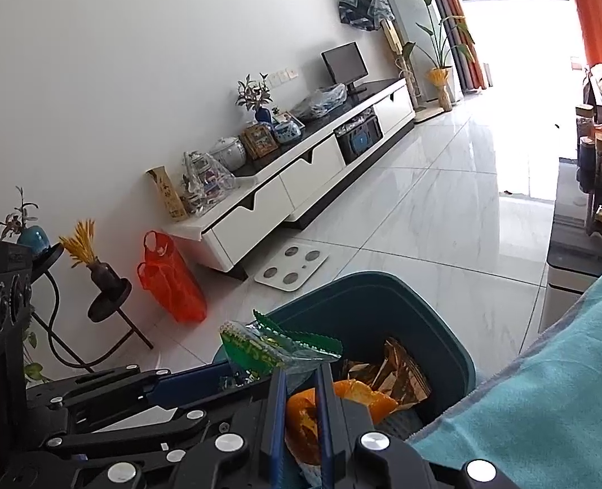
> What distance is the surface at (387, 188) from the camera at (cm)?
189.5
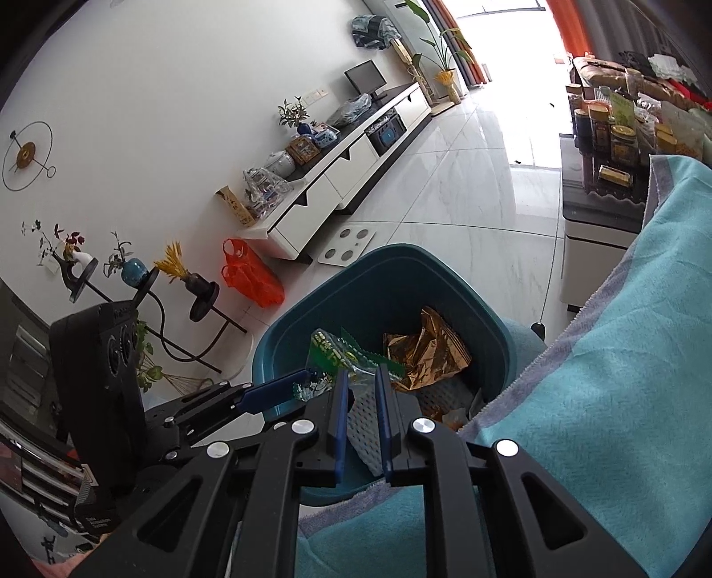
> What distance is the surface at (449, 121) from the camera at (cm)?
188.5
